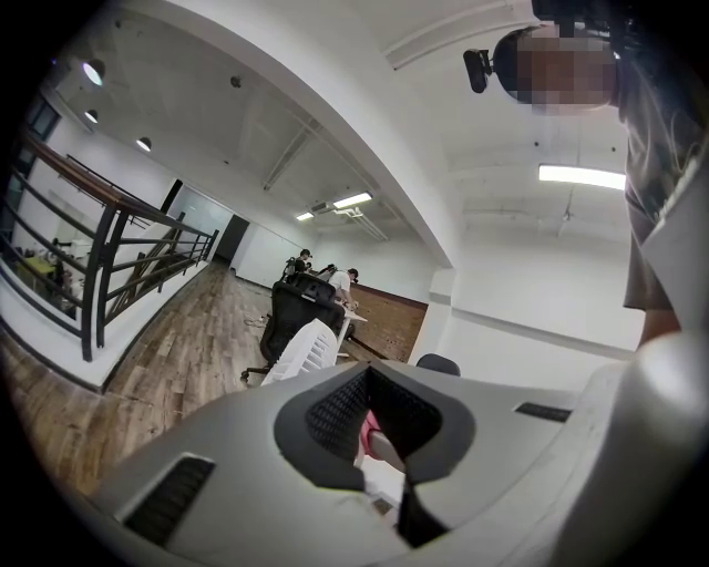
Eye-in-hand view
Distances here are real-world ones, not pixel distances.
Operator: Distance of pixel <450, 357> relative to pixel <342, 245>?
Robot: about 4.30 m
Operator: Which is closer: pixel <279, 257>, pixel <494, 369>?
Robot: pixel <494, 369>
Operator: Roughly how much farther back than pixel <331, 209> is pixel <342, 245>?
Robot: about 1.56 m
Operator: Estimate the true distance between pixel <279, 257> and pixel <465, 305>.
Robot: about 5.44 m
Operator: I need to know which of pixel <465, 305> and pixel <400, 264> is farther from the camera.
Robot: pixel <400, 264>
Operator: What's the z-distance of pixel <450, 357> from the camera?
Robot: about 2.43 m
Operator: How much distance lies between pixel <331, 209> and pixel <494, 369>, point to point?
Robot: about 4.44 m
